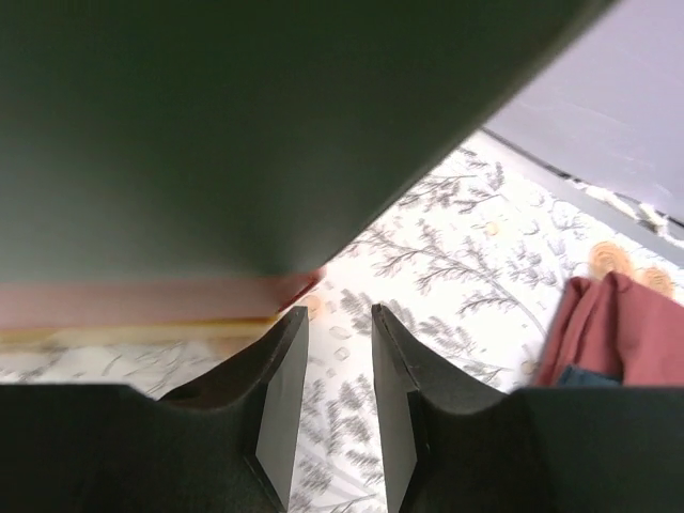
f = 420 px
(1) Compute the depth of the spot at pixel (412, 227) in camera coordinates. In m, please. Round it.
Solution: 0.26 metres
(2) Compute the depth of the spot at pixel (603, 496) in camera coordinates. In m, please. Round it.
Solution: 0.03 metres
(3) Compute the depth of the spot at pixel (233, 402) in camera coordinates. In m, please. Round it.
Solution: 0.07 metres
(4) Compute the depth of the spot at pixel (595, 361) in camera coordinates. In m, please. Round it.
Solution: 0.24 metres
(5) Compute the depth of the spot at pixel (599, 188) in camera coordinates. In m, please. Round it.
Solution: 0.33 metres
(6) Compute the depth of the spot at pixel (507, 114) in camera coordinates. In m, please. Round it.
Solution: 0.30 metres
